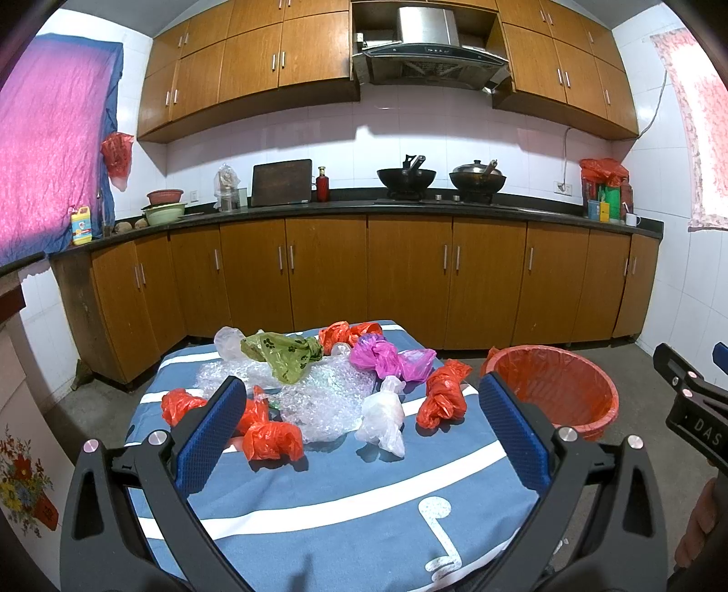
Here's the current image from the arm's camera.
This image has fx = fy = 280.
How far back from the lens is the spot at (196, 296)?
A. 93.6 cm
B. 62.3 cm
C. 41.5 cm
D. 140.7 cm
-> D. 140.7 cm
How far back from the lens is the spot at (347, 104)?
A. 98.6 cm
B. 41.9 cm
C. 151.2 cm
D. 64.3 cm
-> C. 151.2 cm
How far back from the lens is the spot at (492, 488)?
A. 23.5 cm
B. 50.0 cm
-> A. 23.5 cm
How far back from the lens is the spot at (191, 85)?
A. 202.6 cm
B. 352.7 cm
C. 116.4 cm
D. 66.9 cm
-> C. 116.4 cm
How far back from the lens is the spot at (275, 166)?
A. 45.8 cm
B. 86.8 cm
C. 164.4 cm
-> C. 164.4 cm
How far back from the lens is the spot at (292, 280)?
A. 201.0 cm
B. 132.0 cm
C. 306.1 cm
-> B. 132.0 cm
